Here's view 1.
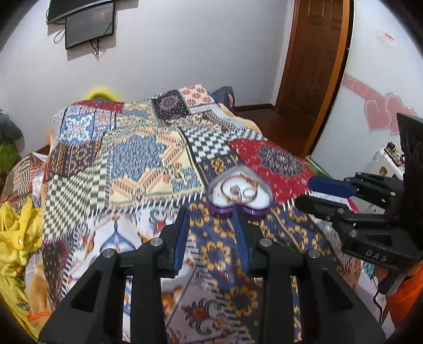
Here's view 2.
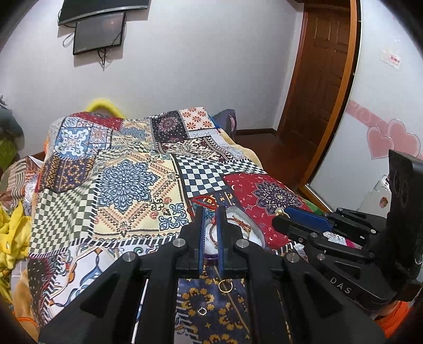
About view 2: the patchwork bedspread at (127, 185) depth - 281 millimetres.
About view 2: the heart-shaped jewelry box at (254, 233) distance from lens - 226 millimetres.
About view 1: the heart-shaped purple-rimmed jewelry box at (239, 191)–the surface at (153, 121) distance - 459 millimetres.
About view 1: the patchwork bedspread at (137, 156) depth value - 304 millimetres.
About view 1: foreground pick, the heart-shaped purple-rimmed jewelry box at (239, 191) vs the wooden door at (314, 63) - The heart-shaped purple-rimmed jewelry box.
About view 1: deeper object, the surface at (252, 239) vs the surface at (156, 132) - The surface at (156, 132).
